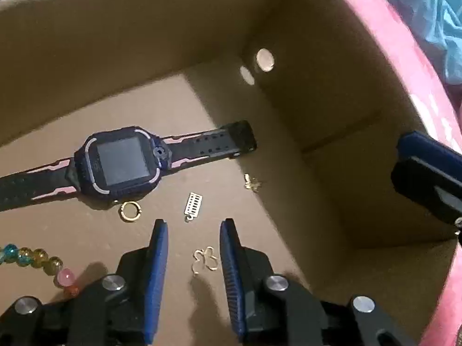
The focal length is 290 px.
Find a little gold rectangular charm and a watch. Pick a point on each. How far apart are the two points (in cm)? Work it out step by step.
Little gold rectangular charm: at (193, 207), depth ≈ 18.8 cm
Watch: at (119, 166), depth ≈ 16.6 cm
Difference in the image plane ≈ 5.2 cm
Depth difference = 18.8 - 16.6 = 2.2 cm
Distance = √(difference in the image plane² + depth difference²) = √(5.2² + 2.2²) = 5.6 cm
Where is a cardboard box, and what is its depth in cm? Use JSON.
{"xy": [338, 89], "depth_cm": 17.7}
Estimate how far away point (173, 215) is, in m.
0.183
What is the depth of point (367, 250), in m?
0.205
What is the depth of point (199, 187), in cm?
19.4
